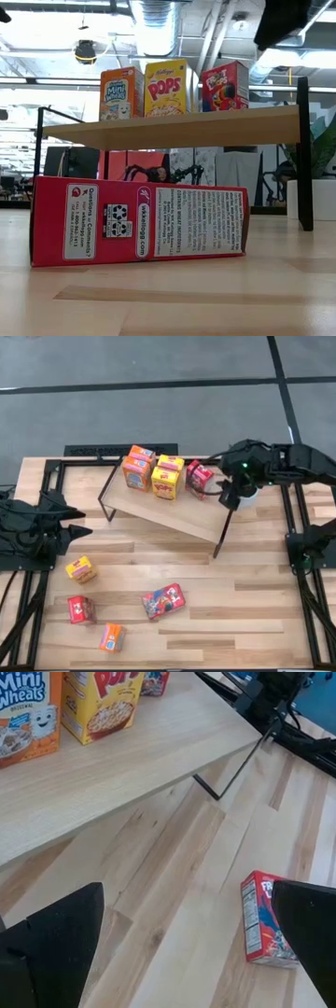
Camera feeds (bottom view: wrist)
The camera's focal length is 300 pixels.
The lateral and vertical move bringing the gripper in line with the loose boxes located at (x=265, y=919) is 0.130 meters right and 0.178 meters down.
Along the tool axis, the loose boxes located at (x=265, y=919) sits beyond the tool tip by 0.248 meters.
